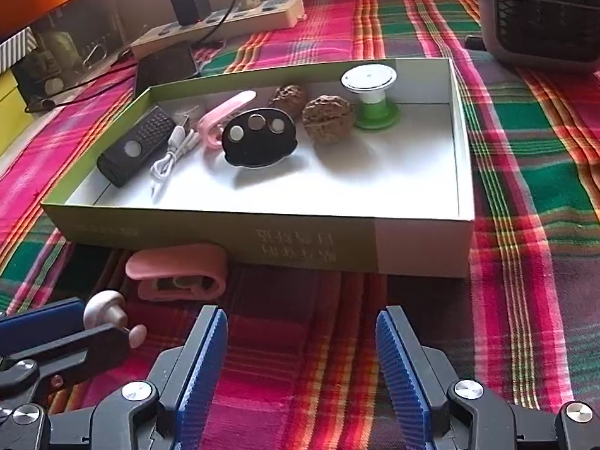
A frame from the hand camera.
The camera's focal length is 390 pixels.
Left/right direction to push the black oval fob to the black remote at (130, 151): left.
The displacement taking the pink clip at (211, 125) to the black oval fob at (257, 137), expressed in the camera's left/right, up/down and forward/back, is 33 millimetres right, 12 millimetres down and 17 millimetres back.
